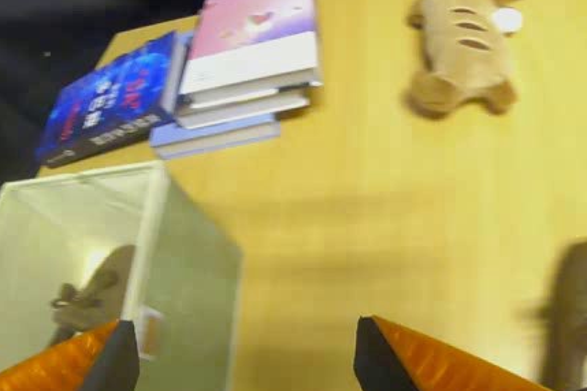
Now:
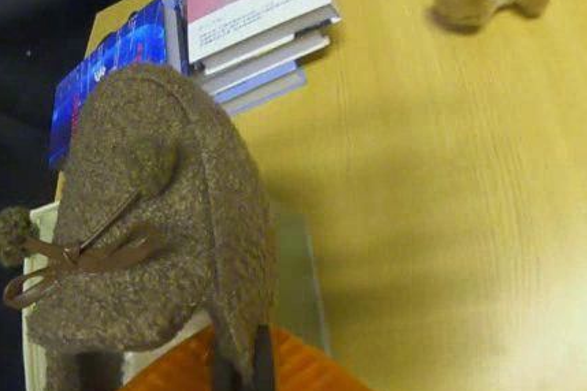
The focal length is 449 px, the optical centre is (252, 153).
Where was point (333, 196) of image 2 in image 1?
[273, 241]
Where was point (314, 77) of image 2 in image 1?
[286, 132]
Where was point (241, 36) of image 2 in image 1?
[231, 80]
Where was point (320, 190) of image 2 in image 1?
[264, 234]
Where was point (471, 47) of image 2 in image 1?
[432, 131]
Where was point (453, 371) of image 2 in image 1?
out of view
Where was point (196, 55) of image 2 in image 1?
[188, 88]
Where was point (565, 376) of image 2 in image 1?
out of view
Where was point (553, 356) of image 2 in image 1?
out of view
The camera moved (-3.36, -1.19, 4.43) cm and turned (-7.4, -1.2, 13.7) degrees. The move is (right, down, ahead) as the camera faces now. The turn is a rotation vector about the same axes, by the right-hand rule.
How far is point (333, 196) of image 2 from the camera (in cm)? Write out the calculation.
Match in image 1: (273, 241)
Lens distortion: too large to triangulate
Depth ≈ 42.1 cm
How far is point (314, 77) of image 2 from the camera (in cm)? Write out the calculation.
Match in image 1: (286, 132)
Lens distortion: too large to triangulate
Depth ≈ 48.4 cm
